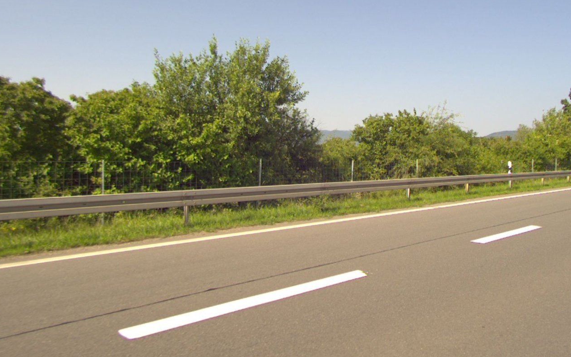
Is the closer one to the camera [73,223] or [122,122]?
[73,223]

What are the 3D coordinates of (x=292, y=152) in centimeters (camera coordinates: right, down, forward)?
(29, -95, 1715)

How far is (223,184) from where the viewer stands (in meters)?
11.9

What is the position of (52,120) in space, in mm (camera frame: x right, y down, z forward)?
(-5576, -1339, 10940)

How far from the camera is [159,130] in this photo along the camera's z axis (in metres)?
11.5

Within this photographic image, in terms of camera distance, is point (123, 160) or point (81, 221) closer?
point (81, 221)

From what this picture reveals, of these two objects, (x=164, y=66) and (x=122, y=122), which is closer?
(x=122, y=122)

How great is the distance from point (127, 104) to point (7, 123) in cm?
267

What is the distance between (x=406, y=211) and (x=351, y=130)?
9.06 metres

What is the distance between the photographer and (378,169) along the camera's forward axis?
19.9 metres

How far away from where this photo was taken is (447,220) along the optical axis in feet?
34.9

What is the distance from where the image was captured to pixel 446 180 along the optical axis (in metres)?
15.9

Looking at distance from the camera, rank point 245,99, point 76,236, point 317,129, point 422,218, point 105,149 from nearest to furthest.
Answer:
point 76,236
point 105,149
point 422,218
point 245,99
point 317,129

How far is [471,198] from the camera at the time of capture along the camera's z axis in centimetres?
1610

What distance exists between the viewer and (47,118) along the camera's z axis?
34.9ft

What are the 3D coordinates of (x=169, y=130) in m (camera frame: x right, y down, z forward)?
(-2.91, -1.17, 11.34)

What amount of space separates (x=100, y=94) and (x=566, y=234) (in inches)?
467

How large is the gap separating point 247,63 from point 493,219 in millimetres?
7787

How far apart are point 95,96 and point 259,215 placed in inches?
206

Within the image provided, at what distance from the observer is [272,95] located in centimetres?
1246

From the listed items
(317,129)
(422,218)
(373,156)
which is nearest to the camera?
(422,218)

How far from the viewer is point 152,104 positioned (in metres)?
11.8

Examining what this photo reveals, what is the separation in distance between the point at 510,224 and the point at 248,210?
6.30 meters
